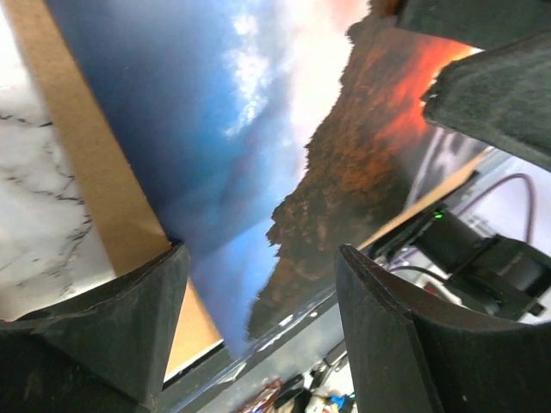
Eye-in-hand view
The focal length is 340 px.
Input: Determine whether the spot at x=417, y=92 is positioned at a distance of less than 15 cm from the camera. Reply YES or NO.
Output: NO.
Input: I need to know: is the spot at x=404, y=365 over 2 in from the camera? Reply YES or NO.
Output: YES.
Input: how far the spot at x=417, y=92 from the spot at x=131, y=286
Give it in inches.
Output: I'd say 7.0 in.
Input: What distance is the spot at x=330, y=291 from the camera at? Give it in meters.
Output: Around 0.376 m.
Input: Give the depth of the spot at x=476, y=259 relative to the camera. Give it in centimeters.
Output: 37.0 cm from the camera.
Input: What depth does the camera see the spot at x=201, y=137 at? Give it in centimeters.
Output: 11.7 cm or so.
